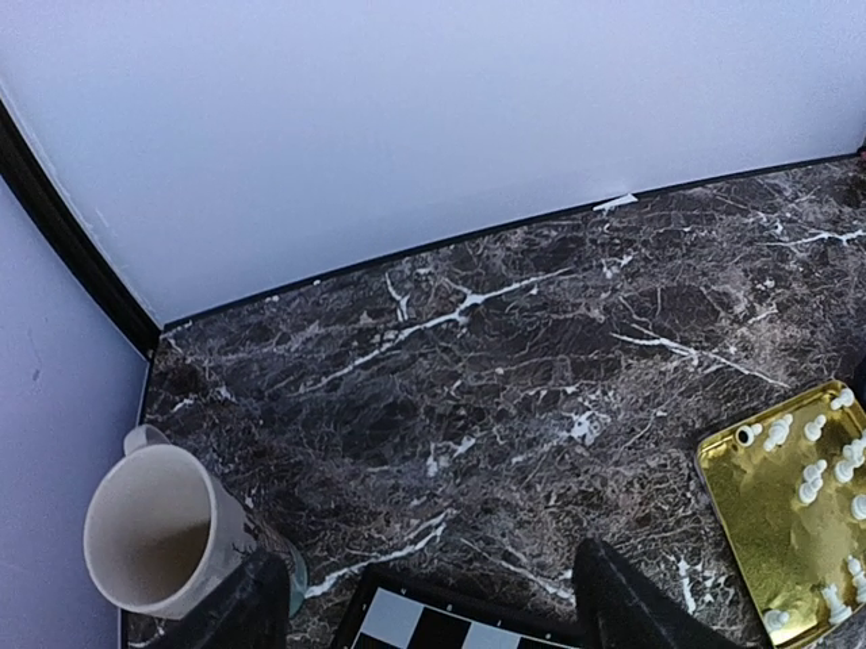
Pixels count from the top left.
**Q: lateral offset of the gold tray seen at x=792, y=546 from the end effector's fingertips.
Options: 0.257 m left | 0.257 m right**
0.257 m right

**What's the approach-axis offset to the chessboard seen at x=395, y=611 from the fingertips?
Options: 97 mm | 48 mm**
97 mm

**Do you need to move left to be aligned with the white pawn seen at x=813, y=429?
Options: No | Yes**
No

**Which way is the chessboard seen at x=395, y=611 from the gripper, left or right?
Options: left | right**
left

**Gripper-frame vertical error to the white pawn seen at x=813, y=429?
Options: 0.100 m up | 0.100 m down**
0.100 m down

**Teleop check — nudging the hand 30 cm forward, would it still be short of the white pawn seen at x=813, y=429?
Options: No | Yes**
No

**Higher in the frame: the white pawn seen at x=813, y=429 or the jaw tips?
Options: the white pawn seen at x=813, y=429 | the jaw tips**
the white pawn seen at x=813, y=429

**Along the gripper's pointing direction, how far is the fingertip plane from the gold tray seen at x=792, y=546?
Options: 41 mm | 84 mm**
84 mm

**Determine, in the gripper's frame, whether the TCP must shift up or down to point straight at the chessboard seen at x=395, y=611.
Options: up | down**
down

